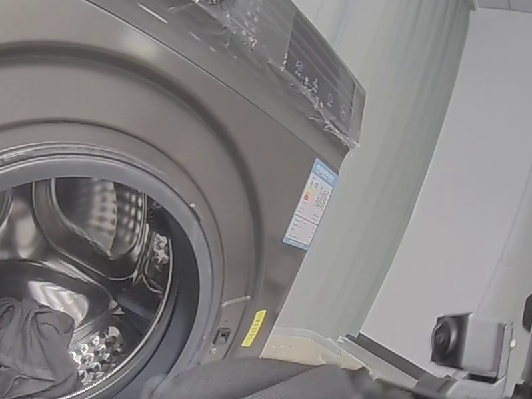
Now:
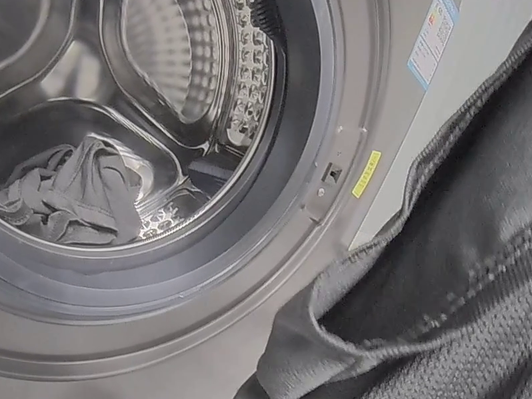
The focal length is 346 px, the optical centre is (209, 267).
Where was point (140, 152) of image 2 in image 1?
[74, 288]
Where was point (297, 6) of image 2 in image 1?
[177, 229]
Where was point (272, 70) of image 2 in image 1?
[170, 253]
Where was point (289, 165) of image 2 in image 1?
[184, 337]
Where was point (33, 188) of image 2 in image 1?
out of view
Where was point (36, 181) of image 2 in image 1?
out of view
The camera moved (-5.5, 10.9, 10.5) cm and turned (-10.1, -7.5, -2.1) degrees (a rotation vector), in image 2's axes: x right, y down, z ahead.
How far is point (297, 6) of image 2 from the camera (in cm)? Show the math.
Match in image 1: (177, 229)
Lens distortion: too large to triangulate
Estimated depth ≈ 23.2 cm
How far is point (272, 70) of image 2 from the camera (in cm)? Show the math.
Match in image 1: (170, 253)
Lens distortion: too large to triangulate
Estimated depth ≈ 31.9 cm
